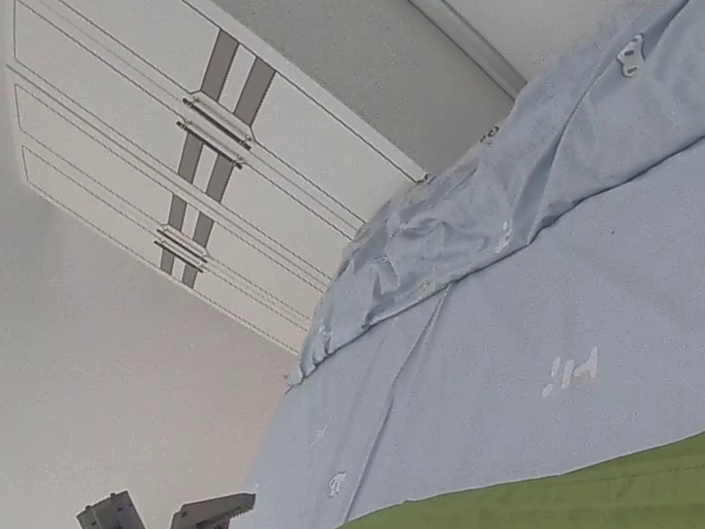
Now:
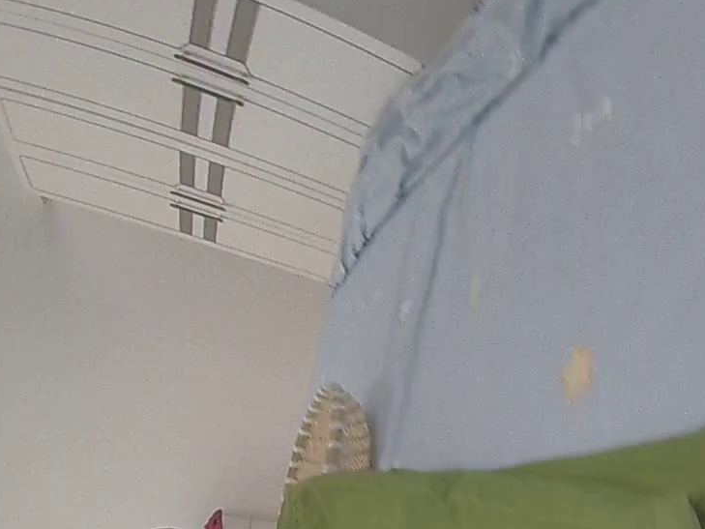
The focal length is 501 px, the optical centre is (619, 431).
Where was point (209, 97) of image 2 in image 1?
[210, 150]
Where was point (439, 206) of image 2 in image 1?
[396, 372]
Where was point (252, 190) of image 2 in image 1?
[237, 250]
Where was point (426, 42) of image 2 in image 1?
[436, 153]
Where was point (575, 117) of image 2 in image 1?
[552, 358]
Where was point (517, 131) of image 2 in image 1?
[489, 329]
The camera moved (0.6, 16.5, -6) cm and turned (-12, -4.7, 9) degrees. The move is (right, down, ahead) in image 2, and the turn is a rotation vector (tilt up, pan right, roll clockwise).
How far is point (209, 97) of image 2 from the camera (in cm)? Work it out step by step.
In image 1: (210, 150)
Lens distortion: too large to triangulate
Estimated depth: about 108.5 cm
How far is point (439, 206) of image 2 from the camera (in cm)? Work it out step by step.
In image 1: (396, 372)
Lens distortion: too large to triangulate
Estimated depth: about 66.9 cm
